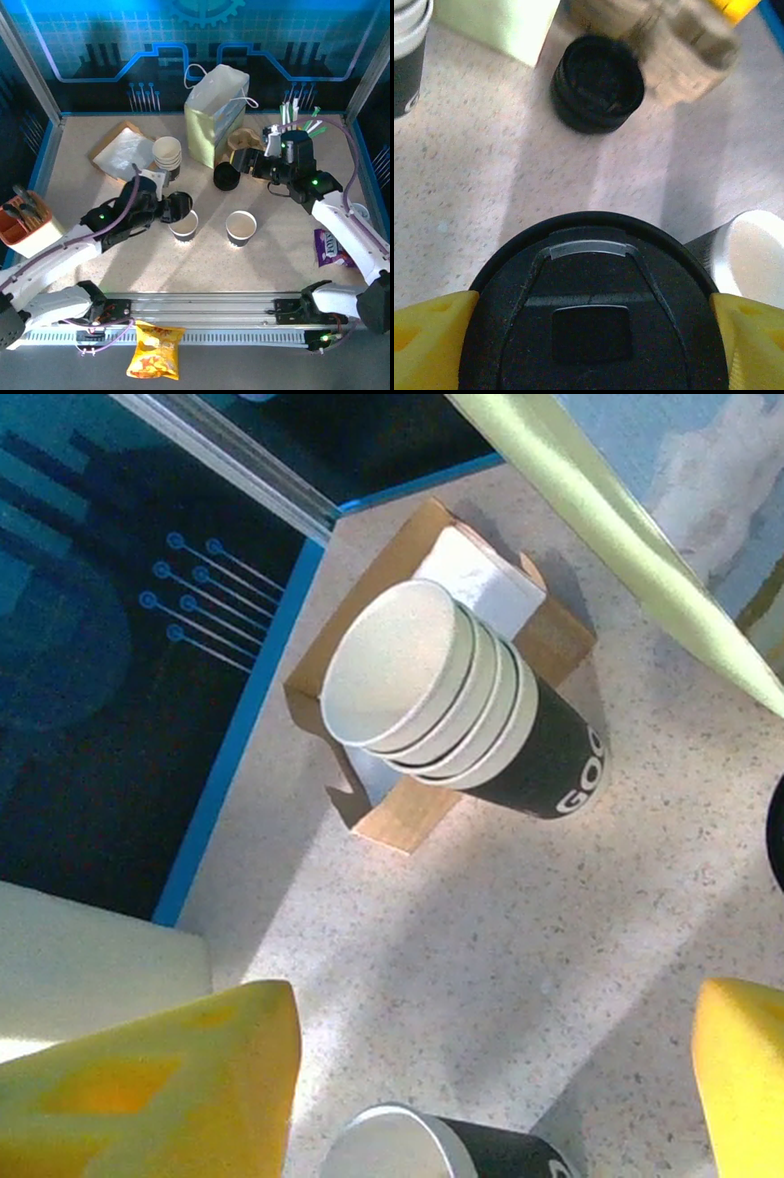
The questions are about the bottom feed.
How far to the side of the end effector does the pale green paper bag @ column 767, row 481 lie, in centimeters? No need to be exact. 9cm to the right, roughly.
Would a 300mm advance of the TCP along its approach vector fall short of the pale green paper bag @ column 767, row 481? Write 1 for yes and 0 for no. 0
